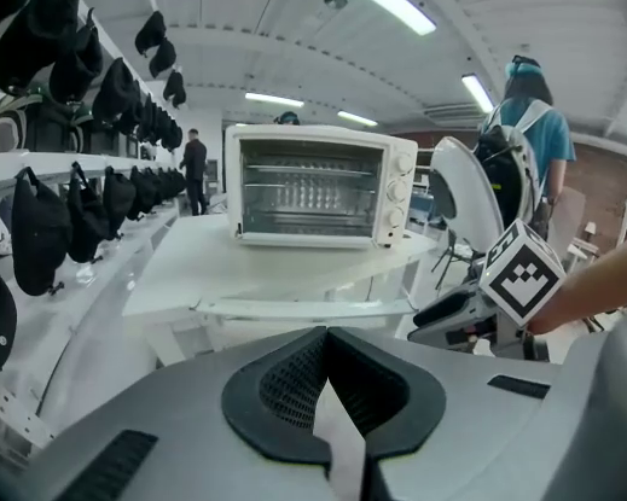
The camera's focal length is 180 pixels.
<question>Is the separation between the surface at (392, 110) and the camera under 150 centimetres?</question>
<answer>no</answer>
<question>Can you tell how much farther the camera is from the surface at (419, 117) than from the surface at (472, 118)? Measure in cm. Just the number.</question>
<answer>90.8</answer>
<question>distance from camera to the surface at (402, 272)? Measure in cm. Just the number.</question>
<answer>63.8</answer>
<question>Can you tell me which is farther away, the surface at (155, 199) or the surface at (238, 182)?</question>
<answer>surface at (155, 199)</answer>
